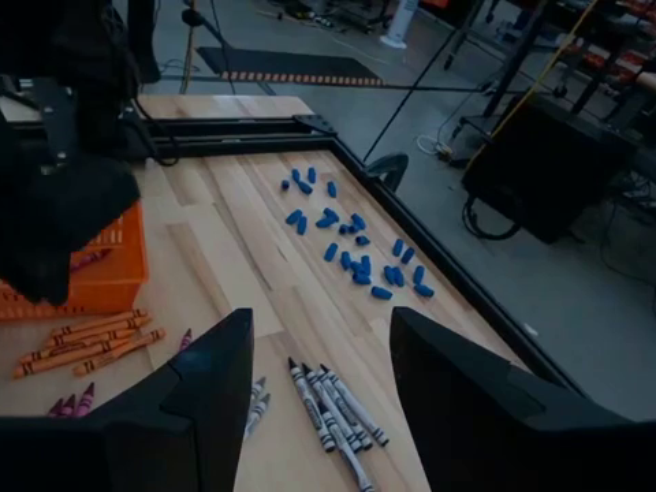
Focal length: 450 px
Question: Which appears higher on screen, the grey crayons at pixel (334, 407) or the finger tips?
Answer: the finger tips

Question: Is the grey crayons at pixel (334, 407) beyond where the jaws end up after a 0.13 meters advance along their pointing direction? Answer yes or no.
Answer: yes

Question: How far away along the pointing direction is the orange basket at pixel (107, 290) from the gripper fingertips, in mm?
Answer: roughly 245 millimeters

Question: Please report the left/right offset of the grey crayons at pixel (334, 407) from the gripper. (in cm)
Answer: 4 centimeters right

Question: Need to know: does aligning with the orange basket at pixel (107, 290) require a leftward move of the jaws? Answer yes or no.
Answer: yes

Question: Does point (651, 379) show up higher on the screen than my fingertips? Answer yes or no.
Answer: no

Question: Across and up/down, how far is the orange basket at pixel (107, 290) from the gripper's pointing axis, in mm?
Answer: 157 millimeters left, 111 millimeters down

